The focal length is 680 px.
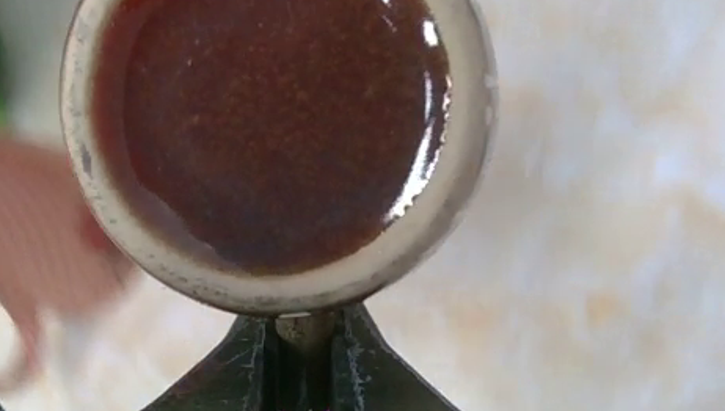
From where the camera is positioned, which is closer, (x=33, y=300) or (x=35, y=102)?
(x=33, y=300)

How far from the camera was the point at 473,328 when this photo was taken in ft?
0.871

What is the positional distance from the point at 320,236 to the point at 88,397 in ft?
0.899

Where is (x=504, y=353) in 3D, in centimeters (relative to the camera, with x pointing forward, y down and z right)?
(25.9, 5.6, 5.3)

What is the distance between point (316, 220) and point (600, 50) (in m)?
0.224

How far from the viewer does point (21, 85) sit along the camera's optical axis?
0.397m

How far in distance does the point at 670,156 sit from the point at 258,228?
21.2cm

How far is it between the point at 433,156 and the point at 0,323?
337 mm

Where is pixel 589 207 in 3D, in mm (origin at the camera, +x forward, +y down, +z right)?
(263, 1, 86)

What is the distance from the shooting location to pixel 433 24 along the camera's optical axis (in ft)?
0.292

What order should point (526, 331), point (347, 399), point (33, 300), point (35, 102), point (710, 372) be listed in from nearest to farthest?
point (347, 399) → point (710, 372) → point (526, 331) → point (33, 300) → point (35, 102)

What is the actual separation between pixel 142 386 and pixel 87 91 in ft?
0.825

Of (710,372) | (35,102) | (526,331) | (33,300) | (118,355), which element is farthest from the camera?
(35,102)

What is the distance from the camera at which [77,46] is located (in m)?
0.088

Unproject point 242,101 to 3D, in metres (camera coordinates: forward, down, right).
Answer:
(0.091, -0.014, -0.016)

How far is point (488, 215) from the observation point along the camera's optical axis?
0.906 feet

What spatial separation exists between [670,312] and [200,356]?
19.4 cm

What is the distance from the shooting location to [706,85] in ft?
0.856

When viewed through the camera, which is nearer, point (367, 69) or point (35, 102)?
point (367, 69)

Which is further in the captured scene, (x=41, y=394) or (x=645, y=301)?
(x=41, y=394)

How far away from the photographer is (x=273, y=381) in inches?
3.56

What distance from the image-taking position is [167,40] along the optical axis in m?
0.090

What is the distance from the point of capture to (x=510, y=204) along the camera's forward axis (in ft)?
0.898
